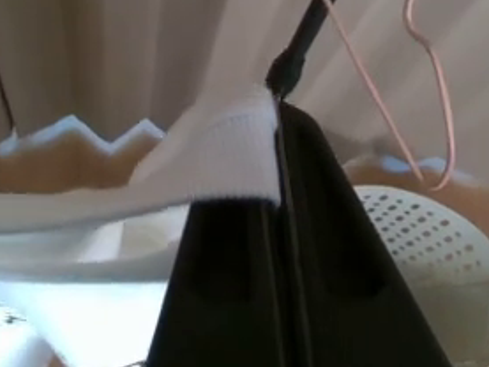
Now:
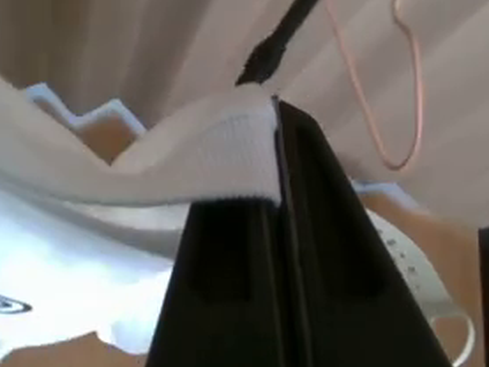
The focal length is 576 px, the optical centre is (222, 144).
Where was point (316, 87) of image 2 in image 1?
[337, 86]
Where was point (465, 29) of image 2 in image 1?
[484, 3]
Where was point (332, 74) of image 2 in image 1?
[355, 68]
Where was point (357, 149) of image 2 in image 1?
[392, 136]
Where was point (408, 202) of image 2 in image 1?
[455, 174]
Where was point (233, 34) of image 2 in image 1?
[249, 45]
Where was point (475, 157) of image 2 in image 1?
out of view
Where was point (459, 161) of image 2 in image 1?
out of view
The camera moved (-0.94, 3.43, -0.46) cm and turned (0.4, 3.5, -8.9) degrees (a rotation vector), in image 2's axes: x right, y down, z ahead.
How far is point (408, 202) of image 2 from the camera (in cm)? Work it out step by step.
In image 1: (455, 174)
Lens distortion: small
Without the rotation = (455, 174) rotated by (-0.4, -3.5, 8.9) degrees = (408, 210)
Disparity in y = 210 - 202 = 8 px, too small to triangulate
Depth by eye ≈ 159.0 cm
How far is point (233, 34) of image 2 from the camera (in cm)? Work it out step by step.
In image 1: (249, 45)
Lens distortion: small
Without the rotation = (249, 45) rotated by (-0.4, -3.5, 8.9) degrees = (229, 52)
Disparity in y = 52 - 34 = 18 px
Pixels from centre = 52 - 144 = -92 px
Depth = (focal length × move down - pixels from centre × move ahead) / disparity = (576 × 3.43 - (-92) × (-0.46)) / 18 = (1975.68 - 42.32) / 18 = 1933.36 / 18 = 107.4 cm
